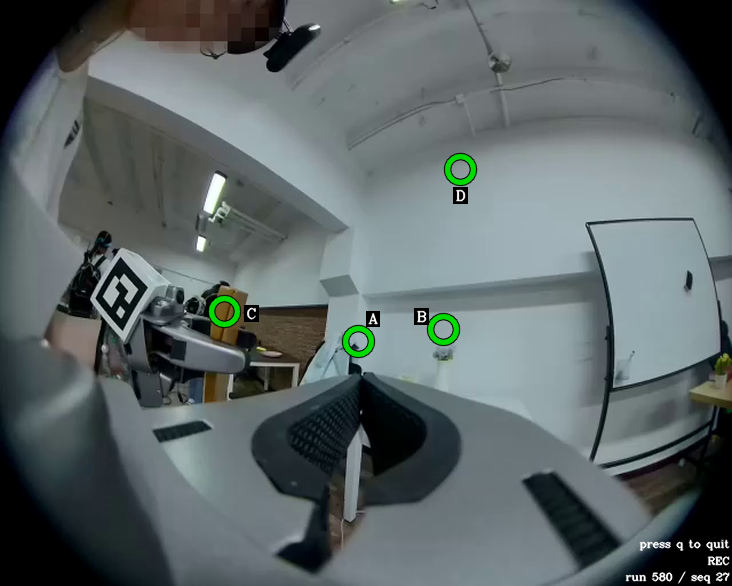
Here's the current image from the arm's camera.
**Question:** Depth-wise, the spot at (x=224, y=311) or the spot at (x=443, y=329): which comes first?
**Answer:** the spot at (x=224, y=311)

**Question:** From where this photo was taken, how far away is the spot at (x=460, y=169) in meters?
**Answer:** about 1.30 metres

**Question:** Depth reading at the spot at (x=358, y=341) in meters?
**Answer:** about 1.45 metres

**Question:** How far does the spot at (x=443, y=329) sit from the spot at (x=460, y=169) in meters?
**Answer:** about 1.44 metres

